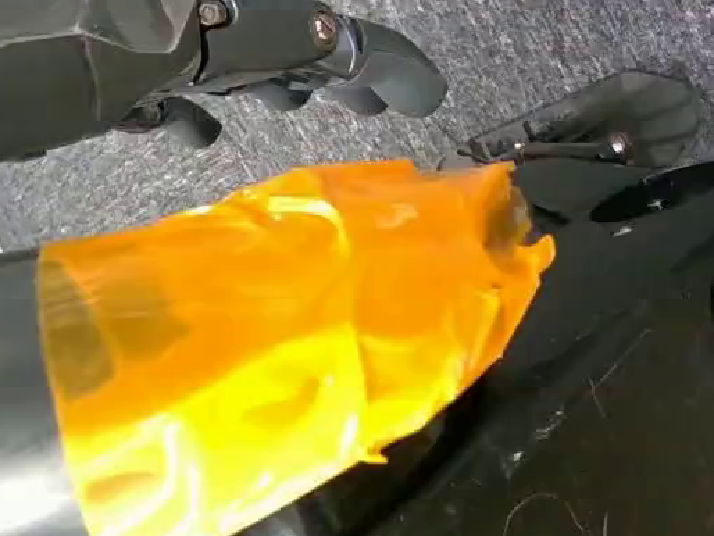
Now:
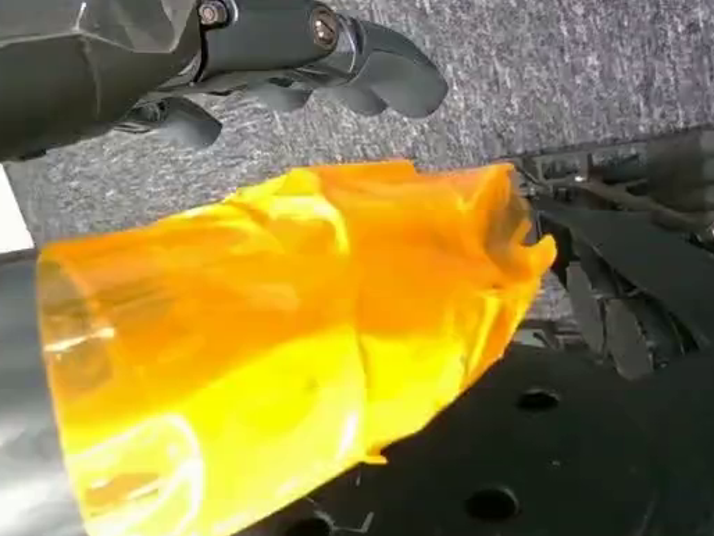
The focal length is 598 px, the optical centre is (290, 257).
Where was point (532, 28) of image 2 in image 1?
[444, 26]
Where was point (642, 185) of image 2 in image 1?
[583, 136]
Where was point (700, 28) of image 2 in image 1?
out of view
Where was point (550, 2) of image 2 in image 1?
out of view
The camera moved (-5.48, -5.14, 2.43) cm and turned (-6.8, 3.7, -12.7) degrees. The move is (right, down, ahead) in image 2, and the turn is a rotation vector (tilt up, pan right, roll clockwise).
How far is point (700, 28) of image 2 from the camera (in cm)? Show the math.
Match in image 1: out of view, so can't triangulate
Depth by eye ≈ 48.7 cm
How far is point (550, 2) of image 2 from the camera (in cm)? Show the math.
Match in image 1: out of view, so can't triangulate
Depth by eye ≈ 53.8 cm
